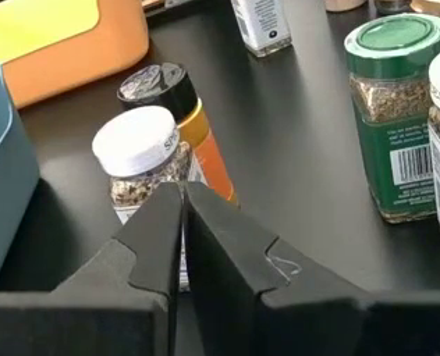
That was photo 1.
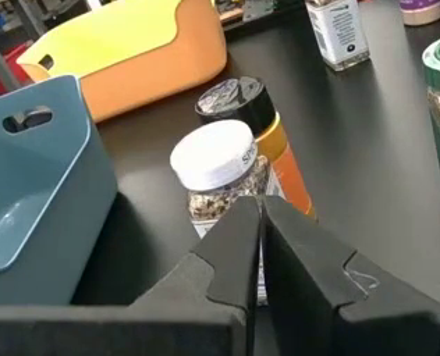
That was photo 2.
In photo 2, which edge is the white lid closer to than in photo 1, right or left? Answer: right
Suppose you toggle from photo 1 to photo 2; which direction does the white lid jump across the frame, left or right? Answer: right
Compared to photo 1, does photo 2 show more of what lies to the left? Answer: yes
